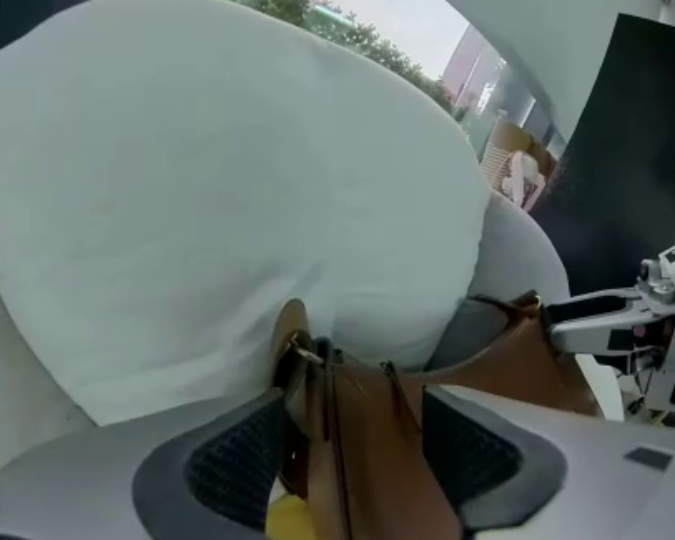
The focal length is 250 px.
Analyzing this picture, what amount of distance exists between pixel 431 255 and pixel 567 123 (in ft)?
3.765

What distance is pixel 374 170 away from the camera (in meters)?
0.186

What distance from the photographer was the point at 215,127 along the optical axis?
0.386 feet

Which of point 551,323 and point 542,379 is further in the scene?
point 551,323

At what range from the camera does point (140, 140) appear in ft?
0.314

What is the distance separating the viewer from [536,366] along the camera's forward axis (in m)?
0.188

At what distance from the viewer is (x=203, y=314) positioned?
121 mm

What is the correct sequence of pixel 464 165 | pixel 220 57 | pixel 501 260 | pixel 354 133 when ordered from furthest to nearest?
pixel 501 260 > pixel 464 165 > pixel 354 133 > pixel 220 57

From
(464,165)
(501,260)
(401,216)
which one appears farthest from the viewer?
(501,260)

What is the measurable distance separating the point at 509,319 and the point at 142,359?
312 millimetres

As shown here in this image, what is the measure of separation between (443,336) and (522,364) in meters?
0.090

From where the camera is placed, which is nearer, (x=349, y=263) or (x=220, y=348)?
(x=220, y=348)

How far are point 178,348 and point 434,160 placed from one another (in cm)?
24.6

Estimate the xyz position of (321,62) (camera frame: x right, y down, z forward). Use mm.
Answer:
(-15, -161, 160)

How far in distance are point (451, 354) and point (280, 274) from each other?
214 mm

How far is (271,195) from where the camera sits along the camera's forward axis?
0.466 feet

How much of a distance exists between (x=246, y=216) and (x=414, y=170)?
150 millimetres

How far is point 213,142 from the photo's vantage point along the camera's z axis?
118mm

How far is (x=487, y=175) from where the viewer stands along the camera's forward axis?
25.50 inches

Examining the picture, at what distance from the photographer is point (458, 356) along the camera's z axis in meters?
0.253

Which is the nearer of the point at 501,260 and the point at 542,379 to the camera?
the point at 542,379

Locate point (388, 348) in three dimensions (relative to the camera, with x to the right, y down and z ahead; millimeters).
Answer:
(45, 71, 218)

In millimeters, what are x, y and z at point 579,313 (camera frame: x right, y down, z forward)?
(280, 53, 217)
